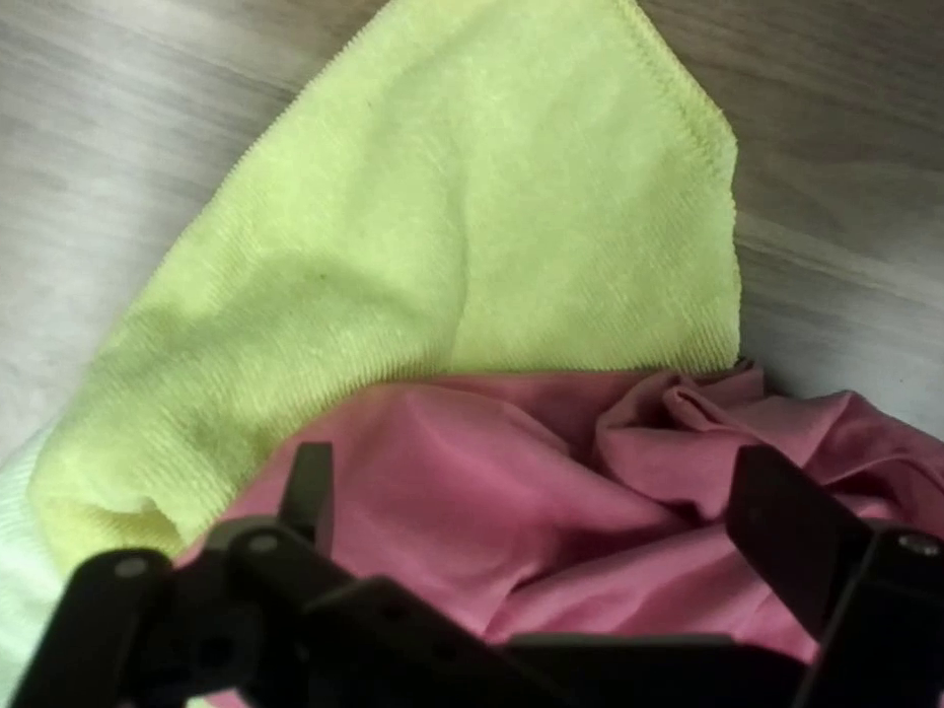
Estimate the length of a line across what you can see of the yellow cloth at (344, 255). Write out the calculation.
Actual span: about 20.0 cm
Endpoints: (114, 333), (727, 126)
Span in pixels = sqrt((727 - 114)^2 + (333 - 126)^2) = 647 px
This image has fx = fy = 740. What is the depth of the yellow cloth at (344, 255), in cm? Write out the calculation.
Distance = focal length * actual span / span in pixels = 740 * 20.0 / 647 = 22.9 cm
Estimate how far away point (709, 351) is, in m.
0.245
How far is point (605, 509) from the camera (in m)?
0.217
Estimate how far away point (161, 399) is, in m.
0.188
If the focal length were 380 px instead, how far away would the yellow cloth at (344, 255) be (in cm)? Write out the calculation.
Distance = focal length * actual span / span in pixels = 380 * 20.0 / 647 = 11.7 cm
